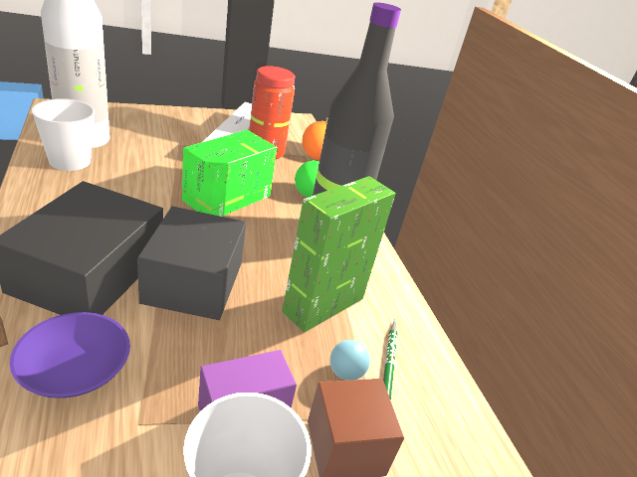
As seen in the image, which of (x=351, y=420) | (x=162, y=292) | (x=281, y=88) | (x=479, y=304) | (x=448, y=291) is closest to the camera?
(x=351, y=420)

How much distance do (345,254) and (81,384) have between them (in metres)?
0.273

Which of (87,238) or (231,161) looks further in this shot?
(231,161)

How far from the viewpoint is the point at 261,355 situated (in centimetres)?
45.0

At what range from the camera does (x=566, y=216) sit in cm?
80.6

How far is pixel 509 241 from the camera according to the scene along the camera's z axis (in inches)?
36.81

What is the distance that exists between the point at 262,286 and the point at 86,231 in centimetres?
19.9

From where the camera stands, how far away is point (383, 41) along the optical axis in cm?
54.5

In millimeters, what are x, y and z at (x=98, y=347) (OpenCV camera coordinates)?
(-210, 104, 489)

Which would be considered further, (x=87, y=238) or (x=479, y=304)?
(x=479, y=304)

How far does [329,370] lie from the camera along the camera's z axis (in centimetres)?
52.1

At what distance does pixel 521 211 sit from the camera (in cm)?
90.4

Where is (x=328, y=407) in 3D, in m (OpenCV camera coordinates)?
(0.008, 0.137, 0.414)

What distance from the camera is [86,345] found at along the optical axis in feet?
1.604

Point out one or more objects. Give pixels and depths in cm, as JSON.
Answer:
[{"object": "bowl", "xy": [70, 355], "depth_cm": 47.7}, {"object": "bottle", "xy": [360, 110], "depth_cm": 57.2}, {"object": "box", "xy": [78, 249], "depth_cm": 49.9}]

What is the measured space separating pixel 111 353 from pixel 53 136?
35.6 cm

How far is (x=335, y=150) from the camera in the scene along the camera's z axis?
604 mm

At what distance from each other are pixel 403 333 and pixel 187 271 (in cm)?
25.0
